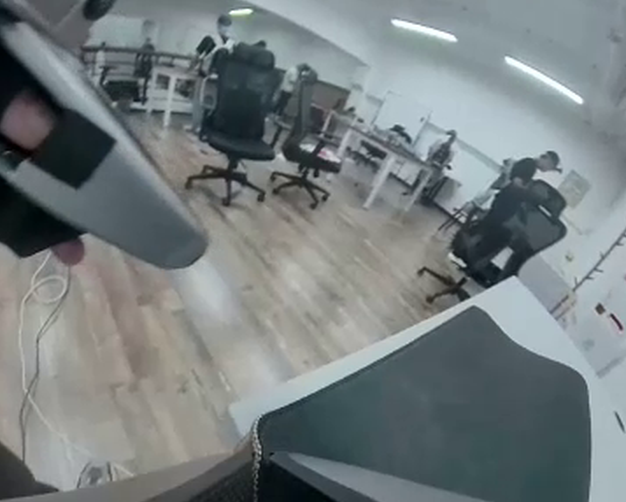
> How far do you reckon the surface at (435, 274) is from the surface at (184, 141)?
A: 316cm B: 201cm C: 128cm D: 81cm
A
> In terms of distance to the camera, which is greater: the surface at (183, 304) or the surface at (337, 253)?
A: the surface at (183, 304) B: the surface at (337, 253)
B
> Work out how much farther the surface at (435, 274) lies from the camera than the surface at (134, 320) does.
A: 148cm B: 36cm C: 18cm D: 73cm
A
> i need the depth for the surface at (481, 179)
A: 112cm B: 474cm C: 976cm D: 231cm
B
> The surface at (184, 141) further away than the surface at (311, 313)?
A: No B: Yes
B
